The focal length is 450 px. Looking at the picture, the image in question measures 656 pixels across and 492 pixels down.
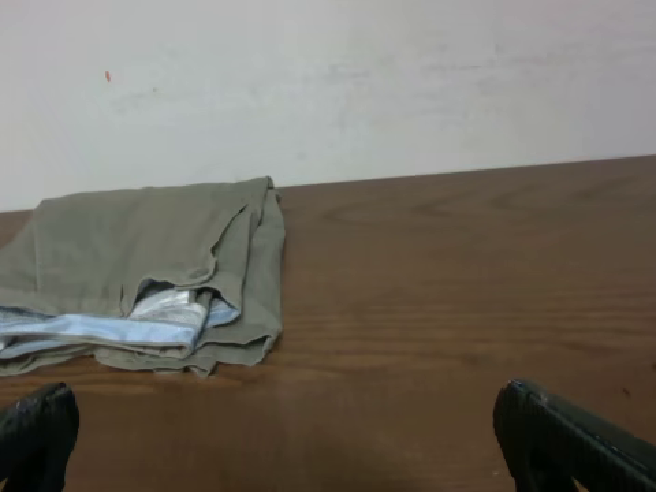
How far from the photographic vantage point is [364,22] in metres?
0.532

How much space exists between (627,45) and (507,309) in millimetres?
426

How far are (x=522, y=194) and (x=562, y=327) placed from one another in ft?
0.816

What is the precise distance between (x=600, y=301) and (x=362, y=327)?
0.201 meters

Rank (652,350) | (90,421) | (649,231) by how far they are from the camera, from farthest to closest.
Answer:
(649,231)
(652,350)
(90,421)

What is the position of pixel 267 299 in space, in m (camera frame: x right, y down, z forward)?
(-0.054, 0.047, 0.383)

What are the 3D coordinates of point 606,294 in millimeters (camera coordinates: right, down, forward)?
(235, 41, 397)

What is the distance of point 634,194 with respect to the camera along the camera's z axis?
1.840ft

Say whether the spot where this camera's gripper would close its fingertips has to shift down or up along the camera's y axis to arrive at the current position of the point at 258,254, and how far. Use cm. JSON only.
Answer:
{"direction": "up", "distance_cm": 2.5}

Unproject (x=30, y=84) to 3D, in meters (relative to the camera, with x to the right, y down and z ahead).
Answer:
(-0.371, -0.202, 0.518)

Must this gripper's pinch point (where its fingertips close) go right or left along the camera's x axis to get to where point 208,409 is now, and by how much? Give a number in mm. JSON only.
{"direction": "left", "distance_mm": 73}

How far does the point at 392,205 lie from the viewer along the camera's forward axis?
55.7cm

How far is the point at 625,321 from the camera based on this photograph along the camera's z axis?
0.368 metres

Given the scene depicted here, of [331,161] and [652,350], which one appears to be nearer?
[652,350]

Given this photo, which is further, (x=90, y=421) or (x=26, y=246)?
(x=26, y=246)

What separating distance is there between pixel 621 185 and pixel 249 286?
0.490m

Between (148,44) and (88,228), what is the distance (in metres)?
0.242

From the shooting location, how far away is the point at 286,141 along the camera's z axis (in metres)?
0.590

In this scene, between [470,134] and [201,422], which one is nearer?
[201,422]

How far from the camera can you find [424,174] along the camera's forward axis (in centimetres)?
63.7

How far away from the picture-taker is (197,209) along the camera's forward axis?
46.5 centimetres

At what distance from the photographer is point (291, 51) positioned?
53.8cm

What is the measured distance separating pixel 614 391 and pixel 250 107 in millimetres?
472

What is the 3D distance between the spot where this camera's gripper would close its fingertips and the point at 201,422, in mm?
225

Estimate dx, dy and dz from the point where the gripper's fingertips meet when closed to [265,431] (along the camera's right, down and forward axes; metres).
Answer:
(-0.031, 0.086, 0.190)

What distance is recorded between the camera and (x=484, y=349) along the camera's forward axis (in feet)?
1.133

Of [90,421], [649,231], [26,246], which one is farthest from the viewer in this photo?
[649,231]
